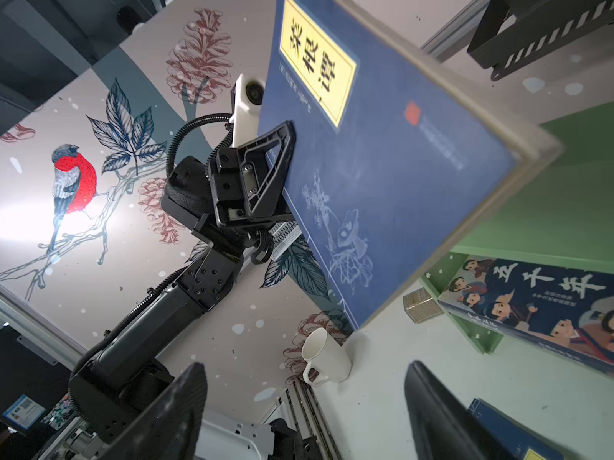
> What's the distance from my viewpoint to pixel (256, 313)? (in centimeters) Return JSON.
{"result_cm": 75}
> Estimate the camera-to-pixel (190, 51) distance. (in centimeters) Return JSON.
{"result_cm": 68}
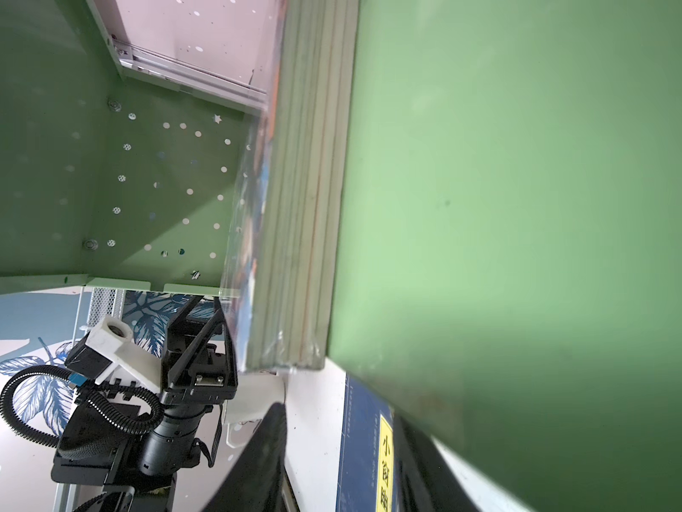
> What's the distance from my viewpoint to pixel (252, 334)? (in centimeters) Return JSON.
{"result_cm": 9}
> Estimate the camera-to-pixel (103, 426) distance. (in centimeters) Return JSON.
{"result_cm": 30}
